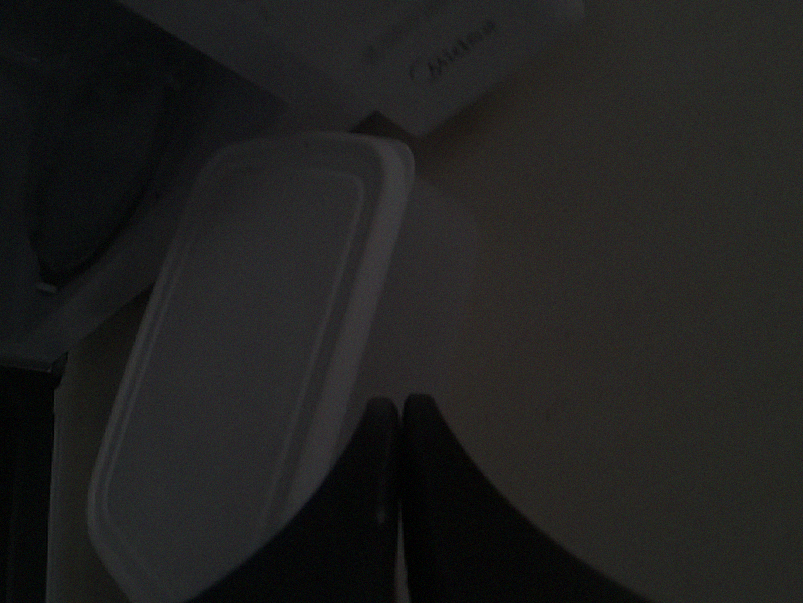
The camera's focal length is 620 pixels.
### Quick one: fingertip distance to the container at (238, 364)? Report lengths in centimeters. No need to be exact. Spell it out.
twelve centimetres

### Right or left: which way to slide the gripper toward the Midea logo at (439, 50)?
right

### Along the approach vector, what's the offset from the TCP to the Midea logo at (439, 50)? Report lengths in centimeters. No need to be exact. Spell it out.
thirteen centimetres

